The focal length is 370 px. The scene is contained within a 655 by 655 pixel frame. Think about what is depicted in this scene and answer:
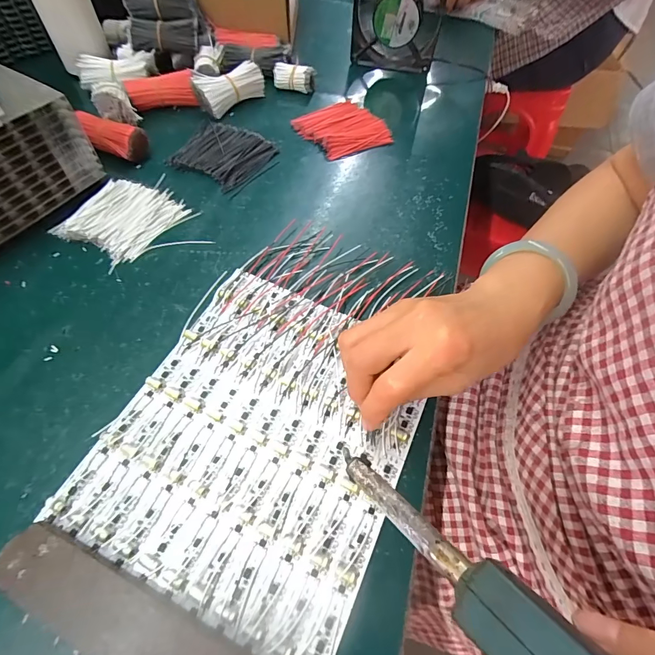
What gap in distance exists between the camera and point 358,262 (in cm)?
35.0

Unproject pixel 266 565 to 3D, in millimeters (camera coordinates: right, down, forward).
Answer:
(-37, 143, 223)

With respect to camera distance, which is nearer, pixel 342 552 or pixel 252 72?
pixel 342 552

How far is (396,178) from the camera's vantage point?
16.59 inches

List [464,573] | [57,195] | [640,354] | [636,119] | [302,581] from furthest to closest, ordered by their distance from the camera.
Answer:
[57,195] → [636,119] → [302,581] → [640,354] → [464,573]

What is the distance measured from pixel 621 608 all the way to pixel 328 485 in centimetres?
19.6

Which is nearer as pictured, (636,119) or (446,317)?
(446,317)

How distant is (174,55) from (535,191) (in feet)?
2.00

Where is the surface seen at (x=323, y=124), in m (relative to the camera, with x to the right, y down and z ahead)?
(-0.004, -0.252, 0.462)

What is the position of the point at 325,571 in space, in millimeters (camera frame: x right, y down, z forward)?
(-1, 146, 223)

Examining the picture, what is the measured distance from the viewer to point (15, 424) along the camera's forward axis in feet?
0.86

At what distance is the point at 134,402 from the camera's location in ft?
0.90

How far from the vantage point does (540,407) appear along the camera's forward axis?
0.28 m

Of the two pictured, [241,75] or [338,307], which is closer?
[338,307]

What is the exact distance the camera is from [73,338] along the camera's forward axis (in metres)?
0.30

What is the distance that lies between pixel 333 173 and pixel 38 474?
38.0 cm

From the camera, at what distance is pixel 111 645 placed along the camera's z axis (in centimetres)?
19.1

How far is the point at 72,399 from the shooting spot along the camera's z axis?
0.27 metres

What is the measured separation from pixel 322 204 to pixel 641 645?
37.8 centimetres

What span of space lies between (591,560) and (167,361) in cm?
32.7

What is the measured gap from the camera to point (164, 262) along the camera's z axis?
0.35 metres

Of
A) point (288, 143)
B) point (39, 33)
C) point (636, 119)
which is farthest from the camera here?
point (39, 33)

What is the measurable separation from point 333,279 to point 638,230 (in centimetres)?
21.4
